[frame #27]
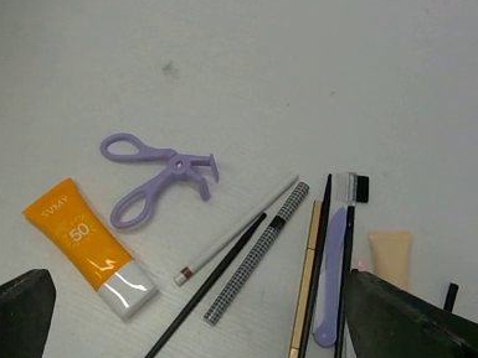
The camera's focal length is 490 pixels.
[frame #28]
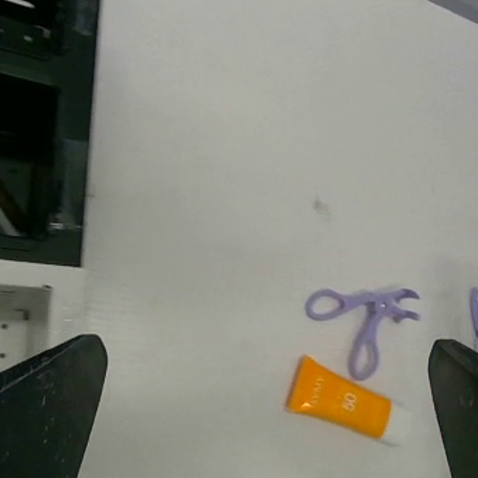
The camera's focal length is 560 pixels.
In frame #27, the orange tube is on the left.
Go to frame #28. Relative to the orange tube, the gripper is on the left.
